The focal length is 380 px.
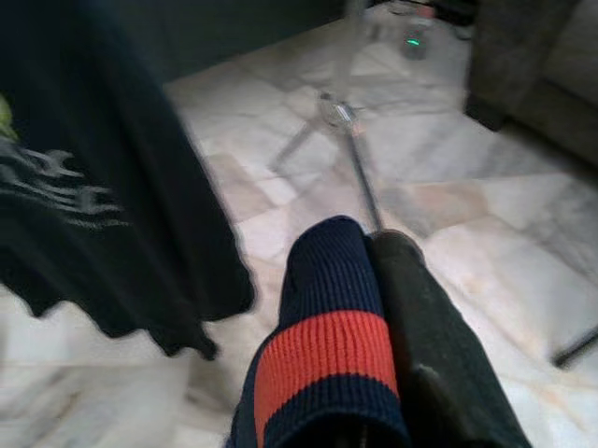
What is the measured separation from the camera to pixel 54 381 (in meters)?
0.72

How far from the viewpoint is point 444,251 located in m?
0.88

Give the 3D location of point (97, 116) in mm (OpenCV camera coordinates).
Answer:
(-116, -61, 218)

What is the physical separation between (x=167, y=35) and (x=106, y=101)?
716mm

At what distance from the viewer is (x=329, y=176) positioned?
1010 millimetres

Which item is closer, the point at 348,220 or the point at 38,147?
the point at 348,220

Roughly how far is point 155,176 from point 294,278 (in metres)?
0.20

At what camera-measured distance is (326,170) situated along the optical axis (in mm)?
1023

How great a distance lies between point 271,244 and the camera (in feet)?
2.90

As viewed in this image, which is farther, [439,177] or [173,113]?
[439,177]

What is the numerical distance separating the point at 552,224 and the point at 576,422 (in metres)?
0.45

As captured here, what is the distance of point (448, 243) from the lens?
2.941ft

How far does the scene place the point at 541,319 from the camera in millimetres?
802

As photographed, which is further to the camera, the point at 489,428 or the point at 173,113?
the point at 173,113

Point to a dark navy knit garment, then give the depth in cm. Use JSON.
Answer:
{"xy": [322, 364], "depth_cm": 6.0}

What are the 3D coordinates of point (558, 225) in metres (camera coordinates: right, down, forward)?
(0.638, 0.010, 0.931)

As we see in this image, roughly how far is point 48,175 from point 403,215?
31.22 inches

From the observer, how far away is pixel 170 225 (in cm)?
28.6
